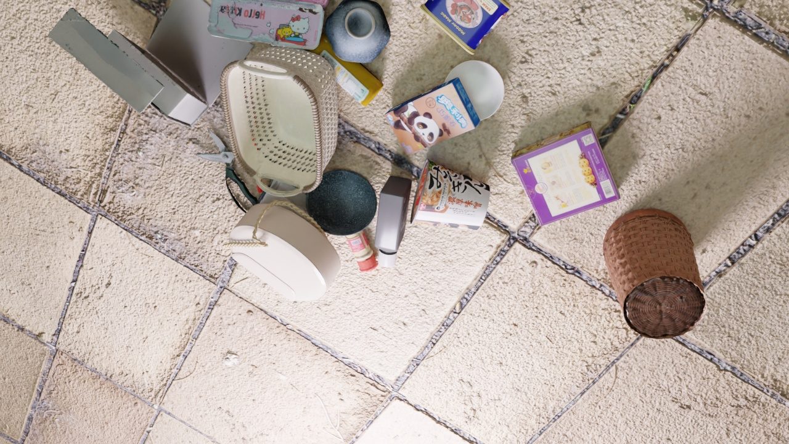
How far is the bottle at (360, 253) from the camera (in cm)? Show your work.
Opposite edges: (355, 233), (370, 270)
Actual size parallel to the image plane ~ 8.2 cm
Size in the image = sqrt((370 - 355)**2 + (270 - 233)**2) = 40 px
Focal length ~ 570 px
Depth = focal length * actual size / size in the image = 570 * 8.2 / 40 = 116.8 cm
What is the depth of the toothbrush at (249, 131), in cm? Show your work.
Opposite edges: (259, 88), (257, 192)
Actual size parallel to the image plane ~ 20.2 cm
Size in the image = sqrt((259 - 257)**2 + (192 - 88)**2) = 104 px
Depth = focal length * actual size / size in the image = 570 * 20.2 / 104 = 110.7 cm
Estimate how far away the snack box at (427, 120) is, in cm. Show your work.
Opposite edges: (395, 136), (470, 100)
Actual size parallel to the image plane ~ 14.5 cm
Size in the image = sqrt((470 - 395)**2 + (136 - 100)**2) = 83 px
Depth = focal length * actual size / size in the image = 570 * 14.5 / 83 = 99.6 cm
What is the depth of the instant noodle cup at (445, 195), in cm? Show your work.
Opposite edges: (416, 190), (487, 208)
Actual size parallel to the image plane ~ 13.4 cm
Size in the image = sqrt((487 - 416)**2 + (208 - 190)**2) = 73 px
Depth = focal length * actual size / size in the image = 570 * 13.4 / 73 = 104.6 cm
